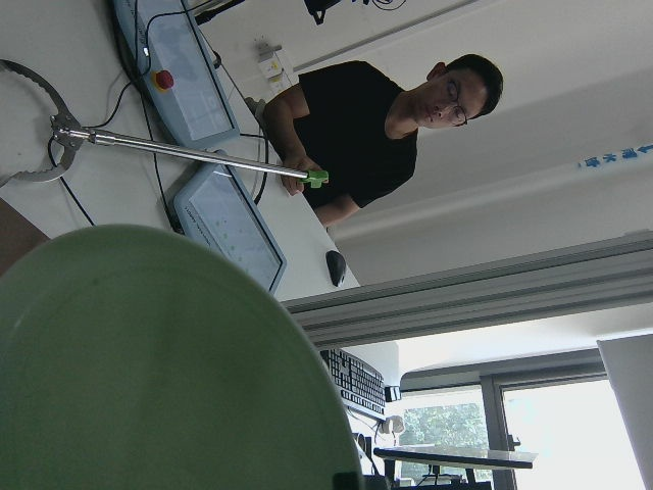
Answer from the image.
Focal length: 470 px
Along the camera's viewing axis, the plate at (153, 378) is 21 centimeters out.
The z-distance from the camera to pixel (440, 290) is 42 centimeters.
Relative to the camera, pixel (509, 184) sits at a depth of 242 centimeters.
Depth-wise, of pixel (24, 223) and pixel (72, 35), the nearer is pixel (24, 223).
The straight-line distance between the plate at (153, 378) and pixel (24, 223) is 32 centimeters.
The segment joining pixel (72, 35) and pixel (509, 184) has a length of 218 centimeters.
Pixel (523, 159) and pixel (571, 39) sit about 57 centimeters from each other.
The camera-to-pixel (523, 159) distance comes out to 237 centimeters.
